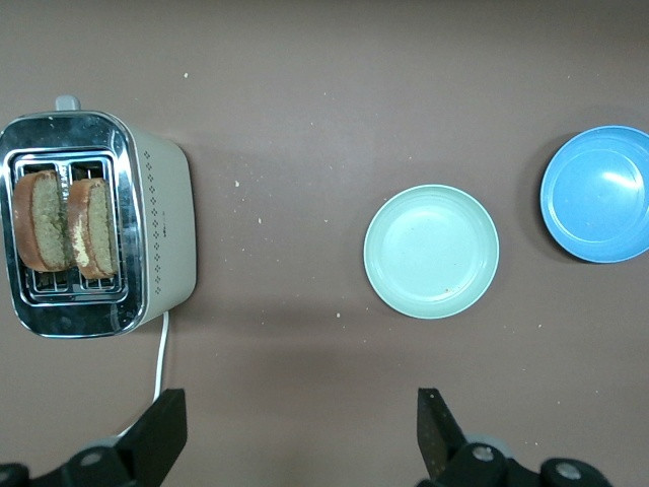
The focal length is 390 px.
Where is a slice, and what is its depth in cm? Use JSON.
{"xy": [88, 210], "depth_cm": 37.9}
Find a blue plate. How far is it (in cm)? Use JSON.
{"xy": [593, 190], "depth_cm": 57.6}
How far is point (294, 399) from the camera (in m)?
0.618
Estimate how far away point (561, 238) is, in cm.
57.4
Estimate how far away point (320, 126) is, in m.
0.584
